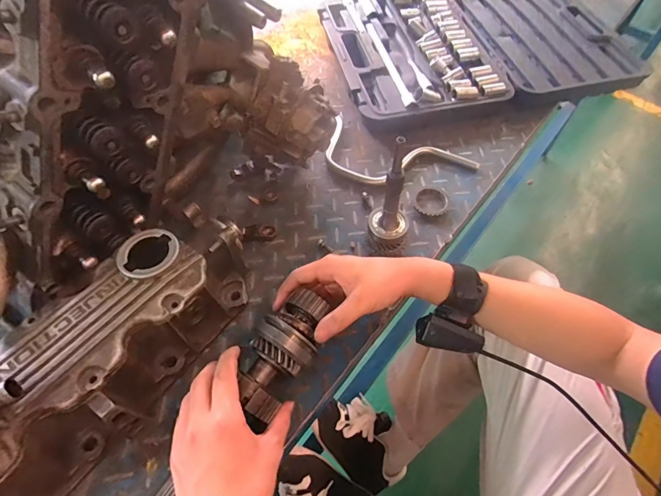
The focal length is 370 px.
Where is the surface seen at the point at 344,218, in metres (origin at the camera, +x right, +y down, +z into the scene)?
(0.022, -0.041, 0.526)

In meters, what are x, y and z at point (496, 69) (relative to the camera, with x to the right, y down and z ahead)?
(0.311, -0.331, 0.665)

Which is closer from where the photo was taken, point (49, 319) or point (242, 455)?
point (242, 455)

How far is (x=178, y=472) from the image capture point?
305 millimetres

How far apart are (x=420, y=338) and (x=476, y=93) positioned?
17.52 inches

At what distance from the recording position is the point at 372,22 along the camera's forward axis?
0.746 m

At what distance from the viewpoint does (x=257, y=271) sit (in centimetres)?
48.1

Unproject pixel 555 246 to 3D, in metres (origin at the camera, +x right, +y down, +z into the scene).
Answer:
(0.849, -0.004, 1.327)

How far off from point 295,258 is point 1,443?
0.306 meters

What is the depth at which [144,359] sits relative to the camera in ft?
1.252

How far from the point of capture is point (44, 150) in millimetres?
309

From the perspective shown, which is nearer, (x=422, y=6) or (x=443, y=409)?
(x=443, y=409)

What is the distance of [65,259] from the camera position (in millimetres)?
383

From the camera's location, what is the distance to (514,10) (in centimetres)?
80.0

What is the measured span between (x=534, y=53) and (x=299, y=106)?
0.536 m

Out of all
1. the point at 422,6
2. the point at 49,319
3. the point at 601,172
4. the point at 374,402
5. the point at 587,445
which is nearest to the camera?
the point at 49,319

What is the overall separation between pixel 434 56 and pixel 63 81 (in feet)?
1.929

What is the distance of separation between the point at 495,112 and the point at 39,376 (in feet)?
2.331

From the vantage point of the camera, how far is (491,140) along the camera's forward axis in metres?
0.610

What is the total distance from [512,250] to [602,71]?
2.674 ft

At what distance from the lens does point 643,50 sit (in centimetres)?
155.7

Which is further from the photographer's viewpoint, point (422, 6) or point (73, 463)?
point (422, 6)

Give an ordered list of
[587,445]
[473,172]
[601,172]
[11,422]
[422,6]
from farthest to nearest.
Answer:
1. [601,172]
2. [422,6]
3. [473,172]
4. [587,445]
5. [11,422]
